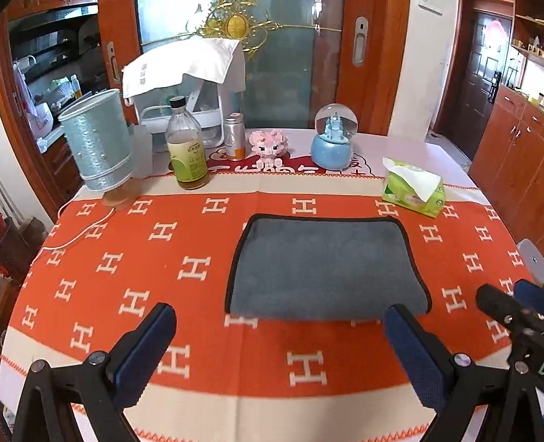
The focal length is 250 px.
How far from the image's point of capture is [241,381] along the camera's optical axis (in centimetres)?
25.7

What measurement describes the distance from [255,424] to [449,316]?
32.9 centimetres

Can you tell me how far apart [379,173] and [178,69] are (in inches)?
21.42

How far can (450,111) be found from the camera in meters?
2.436

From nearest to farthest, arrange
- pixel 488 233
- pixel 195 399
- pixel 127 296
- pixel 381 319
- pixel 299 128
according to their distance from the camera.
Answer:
pixel 195 399, pixel 381 319, pixel 127 296, pixel 488 233, pixel 299 128

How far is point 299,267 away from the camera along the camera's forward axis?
367 millimetres

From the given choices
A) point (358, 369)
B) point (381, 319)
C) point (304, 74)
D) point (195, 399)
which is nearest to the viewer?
point (195, 399)

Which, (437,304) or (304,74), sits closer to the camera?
(437,304)

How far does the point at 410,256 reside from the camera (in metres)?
0.368

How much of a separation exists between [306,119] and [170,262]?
25.47 inches

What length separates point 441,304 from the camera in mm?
318

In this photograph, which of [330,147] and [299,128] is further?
[299,128]

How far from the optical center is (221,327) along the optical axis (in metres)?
0.310

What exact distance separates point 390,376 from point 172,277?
0.352m

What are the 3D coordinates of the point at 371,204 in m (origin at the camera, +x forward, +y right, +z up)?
(0.488, 0.207, 0.036)

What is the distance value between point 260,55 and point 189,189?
1.507 feet

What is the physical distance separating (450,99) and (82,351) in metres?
3.783

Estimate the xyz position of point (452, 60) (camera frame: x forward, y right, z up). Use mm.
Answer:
(1968, 2201, 2038)

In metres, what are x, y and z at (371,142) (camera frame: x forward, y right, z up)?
(0.695, 0.302, 0.244)

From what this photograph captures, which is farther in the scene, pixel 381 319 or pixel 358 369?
pixel 381 319

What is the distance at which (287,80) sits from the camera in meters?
0.698

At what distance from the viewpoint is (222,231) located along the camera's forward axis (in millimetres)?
436

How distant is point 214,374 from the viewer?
0.263 m
